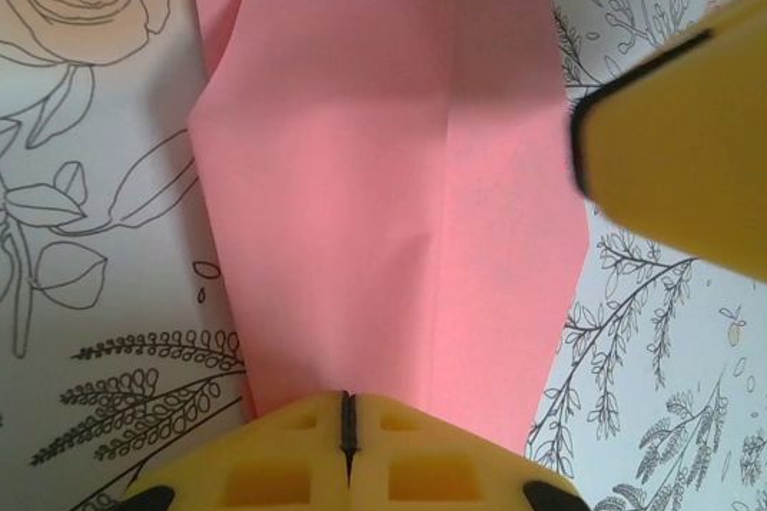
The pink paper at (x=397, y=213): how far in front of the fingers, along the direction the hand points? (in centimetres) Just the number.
2.5
